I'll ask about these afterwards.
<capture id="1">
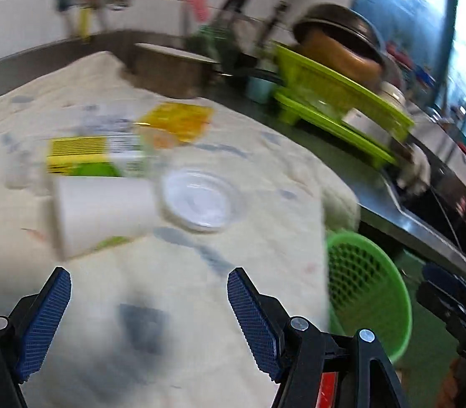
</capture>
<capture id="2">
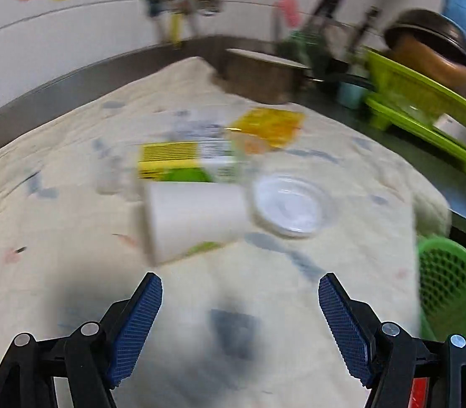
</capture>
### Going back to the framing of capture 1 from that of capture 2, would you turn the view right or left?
Right.

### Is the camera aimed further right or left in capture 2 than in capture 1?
Left.

